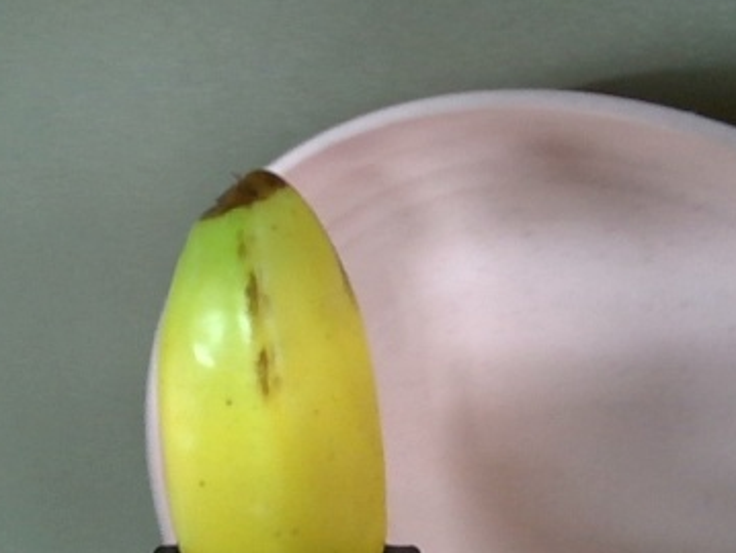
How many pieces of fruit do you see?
Just one.
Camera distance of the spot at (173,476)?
About 13.1 centimeters
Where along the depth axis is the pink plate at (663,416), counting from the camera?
About 15.8 centimeters
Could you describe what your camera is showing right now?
I see the end of a yellow banana with a greenish patch and brown marks, in front of a pale pink dish on a grey-green surface.
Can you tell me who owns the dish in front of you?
I can't tell who owns the dish just by looking at it.
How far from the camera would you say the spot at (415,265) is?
About 17.5 centimeters
